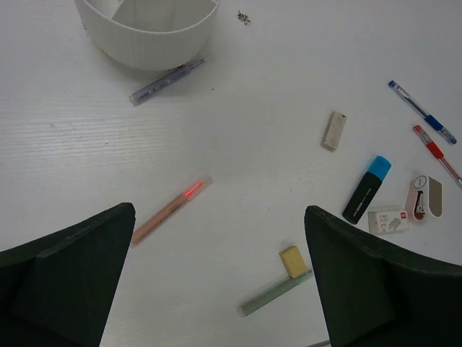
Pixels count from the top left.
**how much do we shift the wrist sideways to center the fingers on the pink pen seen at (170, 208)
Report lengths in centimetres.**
left 6.1 cm

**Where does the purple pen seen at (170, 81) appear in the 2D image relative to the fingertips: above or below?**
above

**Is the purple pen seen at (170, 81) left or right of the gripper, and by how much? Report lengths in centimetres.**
left 6.7 cm

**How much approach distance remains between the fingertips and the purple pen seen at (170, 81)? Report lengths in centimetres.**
22.8 cm

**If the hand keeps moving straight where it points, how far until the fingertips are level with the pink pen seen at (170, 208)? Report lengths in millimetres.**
95 mm

